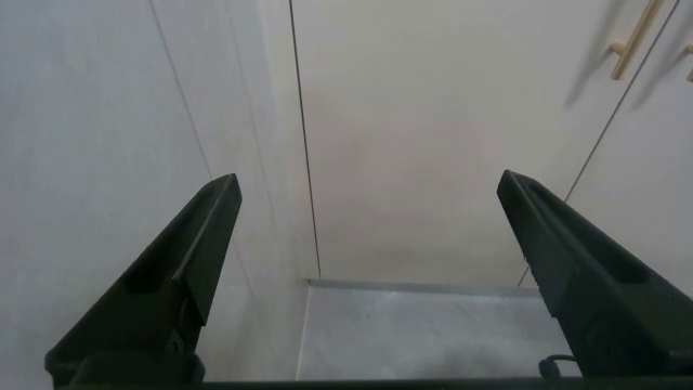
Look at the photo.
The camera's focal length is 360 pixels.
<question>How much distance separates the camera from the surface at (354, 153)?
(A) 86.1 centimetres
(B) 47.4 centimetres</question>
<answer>B</answer>
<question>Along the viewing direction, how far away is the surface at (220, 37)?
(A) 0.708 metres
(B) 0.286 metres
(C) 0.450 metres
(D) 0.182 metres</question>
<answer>B</answer>
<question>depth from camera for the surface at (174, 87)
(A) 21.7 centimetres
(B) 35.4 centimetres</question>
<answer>A</answer>
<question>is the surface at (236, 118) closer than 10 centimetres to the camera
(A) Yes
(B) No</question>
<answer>B</answer>
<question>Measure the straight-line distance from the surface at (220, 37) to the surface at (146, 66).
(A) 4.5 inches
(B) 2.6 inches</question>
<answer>A</answer>
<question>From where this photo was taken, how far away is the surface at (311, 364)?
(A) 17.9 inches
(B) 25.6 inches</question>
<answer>B</answer>
